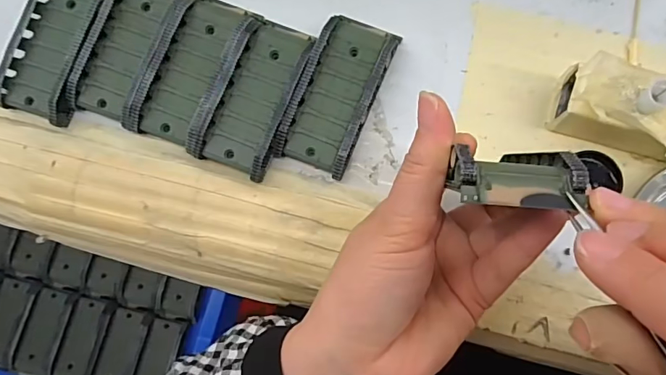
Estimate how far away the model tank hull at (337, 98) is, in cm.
27.8
